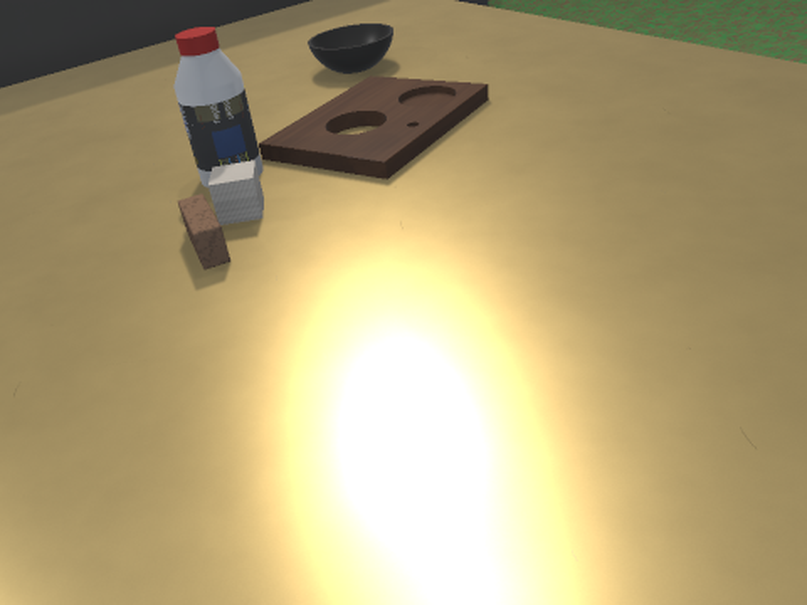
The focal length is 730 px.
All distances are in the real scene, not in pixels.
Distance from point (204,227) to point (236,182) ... 0.058 m
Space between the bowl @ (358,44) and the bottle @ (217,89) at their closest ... 0.196 m
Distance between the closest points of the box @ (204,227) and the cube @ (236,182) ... 0.005 m
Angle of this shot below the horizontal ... 34 deg
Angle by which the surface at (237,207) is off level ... 90 deg
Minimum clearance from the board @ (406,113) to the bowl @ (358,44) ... 0.044 m
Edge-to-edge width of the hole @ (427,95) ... 0.052 m
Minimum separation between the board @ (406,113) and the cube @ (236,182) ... 0.058 m
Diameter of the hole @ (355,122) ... 0.053 m
